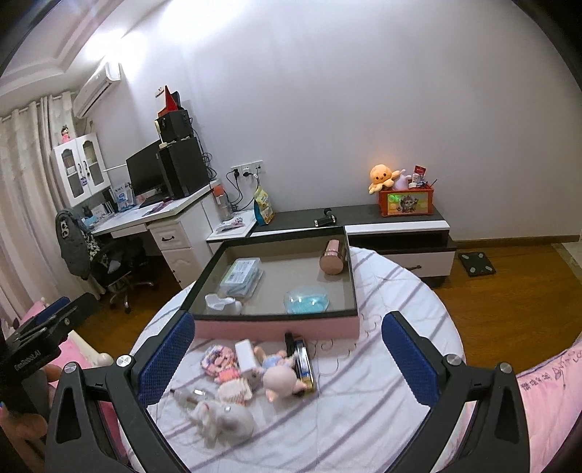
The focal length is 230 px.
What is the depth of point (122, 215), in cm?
158.7
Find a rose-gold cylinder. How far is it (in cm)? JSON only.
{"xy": [332, 257], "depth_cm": 39.3}
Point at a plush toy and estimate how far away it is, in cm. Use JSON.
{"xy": [226, 418], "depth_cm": 18.4}
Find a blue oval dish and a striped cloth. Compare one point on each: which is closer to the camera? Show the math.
Blue oval dish: pixel (306, 299), depth ≈ 35.9 cm
Striped cloth: pixel (382, 381), depth ≈ 21.7 cm
Comparison: 21.7 < 35.9
Answer: striped cloth
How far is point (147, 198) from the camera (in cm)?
169.6
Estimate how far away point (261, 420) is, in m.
0.209
